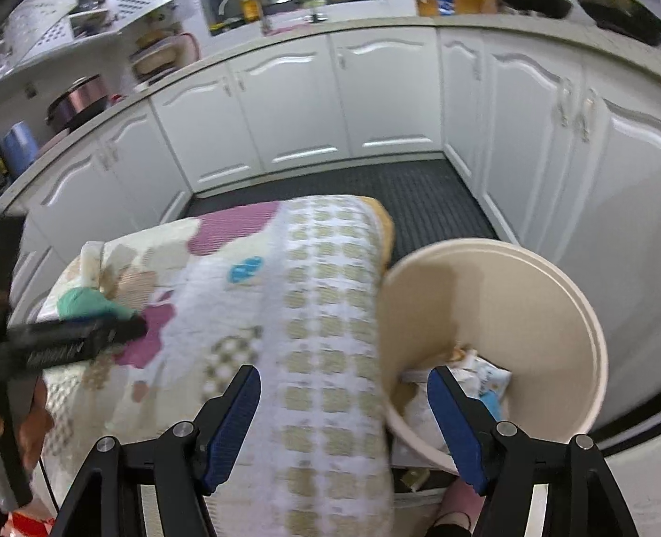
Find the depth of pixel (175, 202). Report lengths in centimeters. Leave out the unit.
134
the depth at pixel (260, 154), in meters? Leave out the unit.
1.37
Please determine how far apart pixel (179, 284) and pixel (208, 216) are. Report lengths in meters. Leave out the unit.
0.11
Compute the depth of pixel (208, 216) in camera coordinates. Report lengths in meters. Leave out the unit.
0.34
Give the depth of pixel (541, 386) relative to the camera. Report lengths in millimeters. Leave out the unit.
297
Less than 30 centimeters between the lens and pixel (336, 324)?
Yes.
